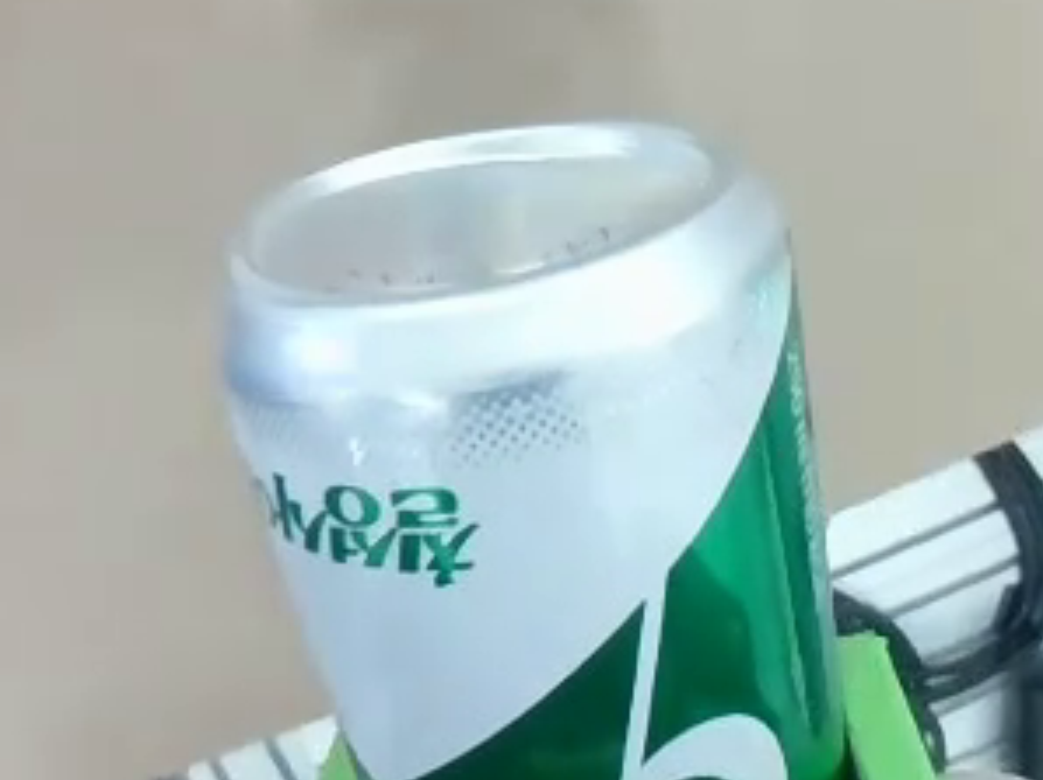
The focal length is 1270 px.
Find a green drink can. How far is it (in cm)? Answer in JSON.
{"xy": [516, 372], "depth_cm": 9.0}
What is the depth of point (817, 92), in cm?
36.2
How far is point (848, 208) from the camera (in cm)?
37.2
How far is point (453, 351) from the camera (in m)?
0.090
